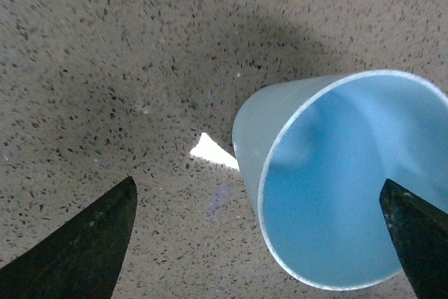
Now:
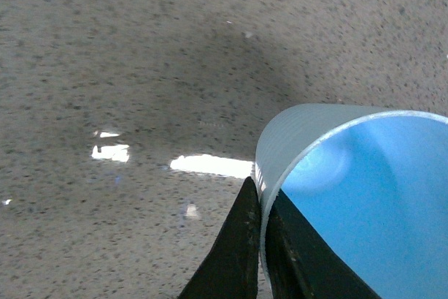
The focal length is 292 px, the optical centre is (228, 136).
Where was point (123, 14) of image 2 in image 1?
out of view
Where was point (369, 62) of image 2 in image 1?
out of view
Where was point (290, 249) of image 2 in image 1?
on the gripper
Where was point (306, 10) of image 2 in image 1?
out of view
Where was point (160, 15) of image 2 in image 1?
out of view
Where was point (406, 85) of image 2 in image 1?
out of view
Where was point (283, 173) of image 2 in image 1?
moved
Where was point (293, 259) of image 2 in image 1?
on the gripper
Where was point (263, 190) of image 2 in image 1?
on the gripper
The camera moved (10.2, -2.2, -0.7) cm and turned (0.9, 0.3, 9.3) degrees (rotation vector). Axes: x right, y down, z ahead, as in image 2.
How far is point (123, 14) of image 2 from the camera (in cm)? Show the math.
Same point in image 1: out of view, so can't triangulate
Depth by eye ≈ 16.8 cm
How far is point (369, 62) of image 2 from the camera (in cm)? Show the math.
Same point in image 1: out of view, so can't triangulate
Depth by eye ≈ 21.4 cm
